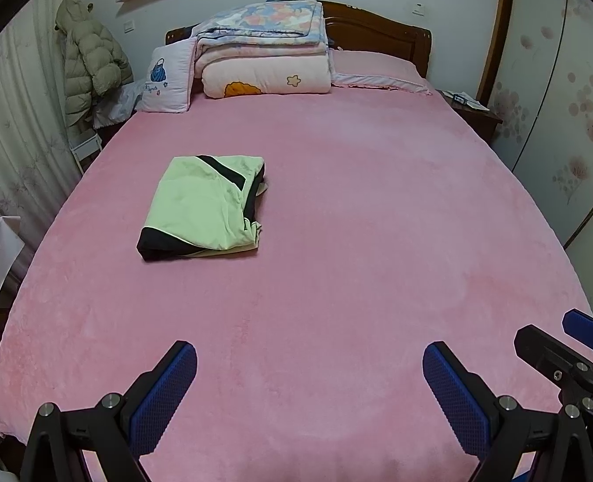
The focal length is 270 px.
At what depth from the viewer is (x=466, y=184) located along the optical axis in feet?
2.417

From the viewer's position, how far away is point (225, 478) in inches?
10.74

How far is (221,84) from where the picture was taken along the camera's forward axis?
1110mm

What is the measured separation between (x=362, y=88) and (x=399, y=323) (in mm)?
1323

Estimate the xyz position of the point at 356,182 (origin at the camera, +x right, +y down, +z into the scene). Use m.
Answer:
(0.160, -0.159, 0.713)

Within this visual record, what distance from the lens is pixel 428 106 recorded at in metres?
1.179

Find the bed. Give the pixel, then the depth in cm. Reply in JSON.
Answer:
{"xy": [352, 242], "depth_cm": 56.8}

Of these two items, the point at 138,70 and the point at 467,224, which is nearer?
the point at 467,224

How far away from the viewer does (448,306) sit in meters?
0.461

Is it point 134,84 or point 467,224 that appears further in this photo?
point 134,84

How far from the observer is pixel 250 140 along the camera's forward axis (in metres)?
0.872

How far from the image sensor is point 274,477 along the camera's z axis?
0.909ft

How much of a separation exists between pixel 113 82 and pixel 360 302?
1789 mm

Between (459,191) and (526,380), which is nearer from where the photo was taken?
(526,380)

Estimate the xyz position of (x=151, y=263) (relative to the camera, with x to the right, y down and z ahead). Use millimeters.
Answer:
(-319, 43, 538)

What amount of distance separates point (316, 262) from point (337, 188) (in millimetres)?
246

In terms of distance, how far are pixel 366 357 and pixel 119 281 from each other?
1.741 ft

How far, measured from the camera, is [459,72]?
1.477 meters

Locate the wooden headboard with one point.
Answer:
(379,24)
